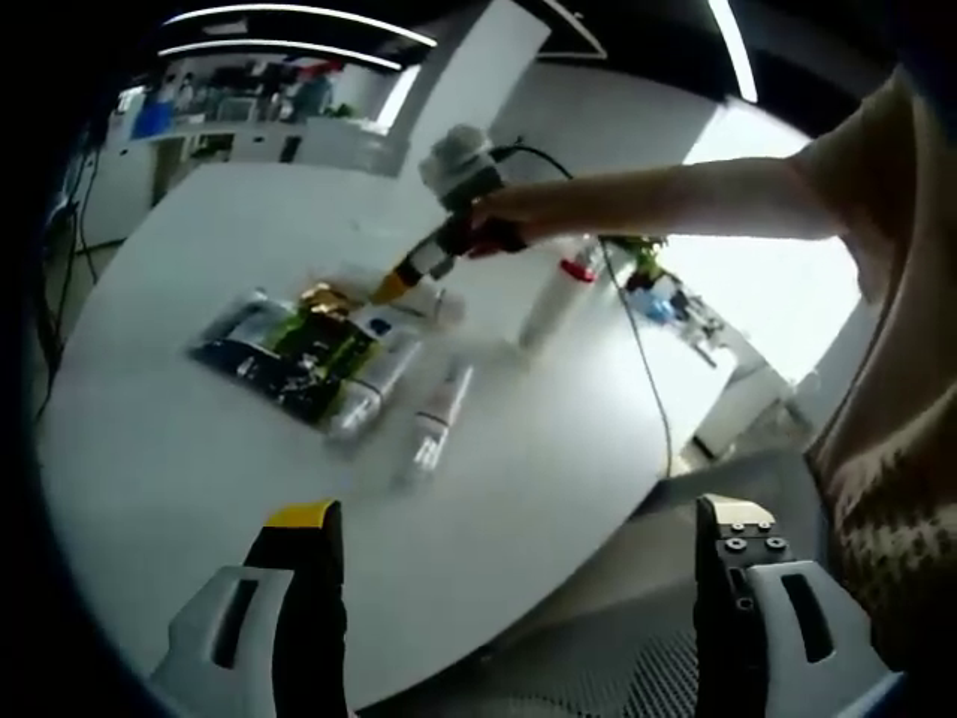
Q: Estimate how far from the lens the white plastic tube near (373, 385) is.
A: Depth: 21.2 cm.
